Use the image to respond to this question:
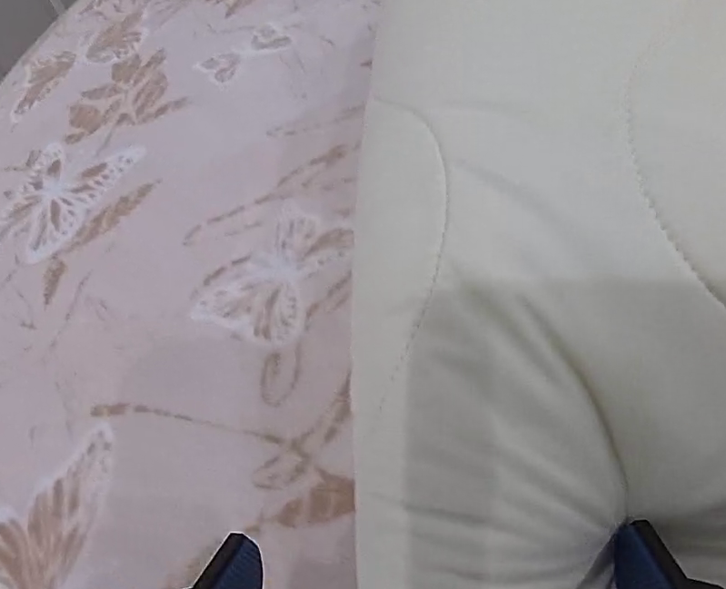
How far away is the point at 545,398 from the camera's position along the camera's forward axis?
0.310 feet

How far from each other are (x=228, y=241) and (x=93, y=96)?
232 millimetres

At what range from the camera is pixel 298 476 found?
0.176 m

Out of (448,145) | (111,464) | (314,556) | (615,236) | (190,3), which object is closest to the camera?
(615,236)

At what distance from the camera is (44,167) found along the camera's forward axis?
0.334m

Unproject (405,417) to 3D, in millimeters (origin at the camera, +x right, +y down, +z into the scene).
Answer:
(8, 23, 103)

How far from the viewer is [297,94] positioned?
30.2cm

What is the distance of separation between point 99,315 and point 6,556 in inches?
4.54

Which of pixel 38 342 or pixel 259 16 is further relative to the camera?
pixel 259 16

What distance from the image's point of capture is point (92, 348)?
0.229m

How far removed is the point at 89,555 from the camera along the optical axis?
0.173 meters

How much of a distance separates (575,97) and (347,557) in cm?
14.0

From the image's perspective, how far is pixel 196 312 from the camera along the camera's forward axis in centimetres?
22.7

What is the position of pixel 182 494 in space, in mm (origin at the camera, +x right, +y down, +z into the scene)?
(-65, 67, 181)

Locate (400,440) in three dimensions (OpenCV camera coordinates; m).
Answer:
(0.007, 0.027, 0.103)

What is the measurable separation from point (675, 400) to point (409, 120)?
0.276 ft

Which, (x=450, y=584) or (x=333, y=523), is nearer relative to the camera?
(x=450, y=584)

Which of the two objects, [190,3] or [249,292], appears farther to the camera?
[190,3]

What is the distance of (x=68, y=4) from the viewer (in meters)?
1.198

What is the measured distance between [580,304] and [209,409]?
147 millimetres

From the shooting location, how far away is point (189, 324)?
0.736 feet

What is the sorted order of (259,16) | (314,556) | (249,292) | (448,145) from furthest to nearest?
(259,16) → (249,292) → (314,556) → (448,145)

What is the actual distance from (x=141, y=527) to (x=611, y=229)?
17.6cm
